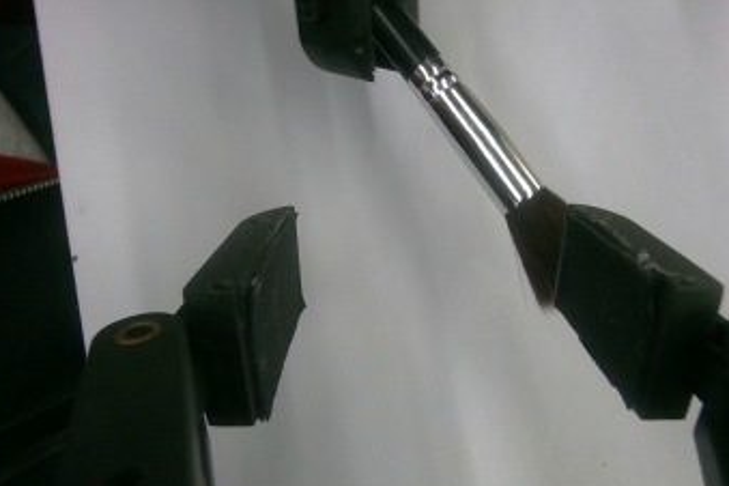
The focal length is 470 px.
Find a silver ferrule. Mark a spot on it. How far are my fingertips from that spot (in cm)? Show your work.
Where the fingertips would meet: pixel (434, 280), depth ~ 11.2 cm
Silver ferrule: pixel (472, 127), depth ~ 12.4 cm
Forward = object depth - fingertip depth = 12.4 - 11.2 = 1.2 cm
Right of the fingertips ~ 1.1 cm
Down from the fingertips ~ -4.0 cm
Distance = sqrt(forward**2 + right**2 + down**2) = sqrt(1.2**2 + 1.1**2 + (-4.0)**2) = 4.3 cm
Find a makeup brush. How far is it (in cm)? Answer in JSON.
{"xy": [532, 207], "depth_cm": 10.9}
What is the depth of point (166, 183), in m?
0.19
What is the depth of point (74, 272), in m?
0.19
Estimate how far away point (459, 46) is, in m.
0.20
